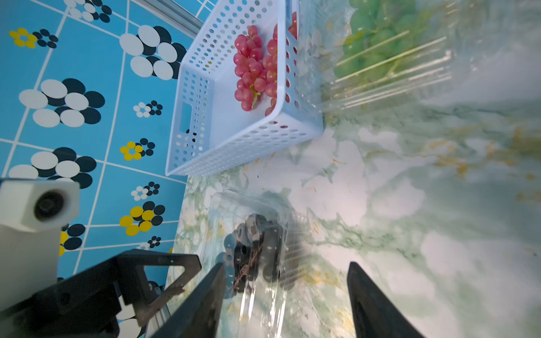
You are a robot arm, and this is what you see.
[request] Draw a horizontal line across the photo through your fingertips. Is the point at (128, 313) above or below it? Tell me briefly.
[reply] The point at (128, 313) appears below the fingertips in the photo.
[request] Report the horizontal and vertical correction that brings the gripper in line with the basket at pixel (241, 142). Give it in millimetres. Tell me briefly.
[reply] 49 mm left and 10 mm up should do it.
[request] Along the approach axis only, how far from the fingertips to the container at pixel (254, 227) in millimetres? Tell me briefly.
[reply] It's 106 mm.
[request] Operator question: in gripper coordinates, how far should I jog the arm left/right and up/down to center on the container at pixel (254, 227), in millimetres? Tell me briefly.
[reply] Shift 32 mm left and 72 mm down.
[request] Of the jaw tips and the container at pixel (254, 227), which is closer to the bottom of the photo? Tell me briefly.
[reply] The jaw tips are closer to the bottom edge than the container at pixel (254, 227).
